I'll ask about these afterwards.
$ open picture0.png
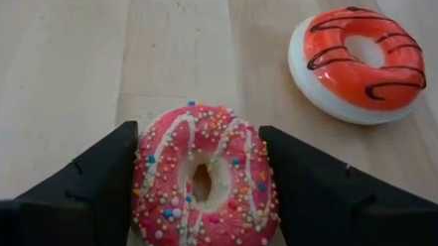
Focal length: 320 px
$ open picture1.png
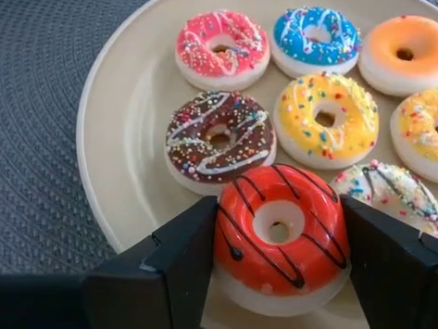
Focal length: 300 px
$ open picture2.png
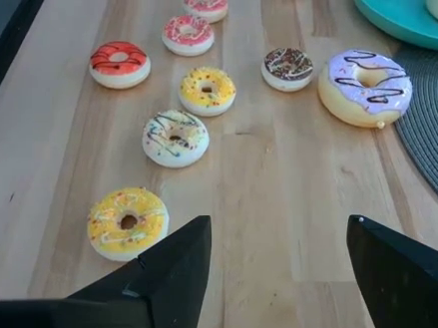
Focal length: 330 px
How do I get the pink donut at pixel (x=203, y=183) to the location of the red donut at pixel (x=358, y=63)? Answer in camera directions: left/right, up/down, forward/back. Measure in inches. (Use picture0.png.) 2.2 in to the right, then 1.4 in up, then 0.7 in forward.
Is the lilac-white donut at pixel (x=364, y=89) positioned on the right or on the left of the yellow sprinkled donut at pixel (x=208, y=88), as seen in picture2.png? Right.
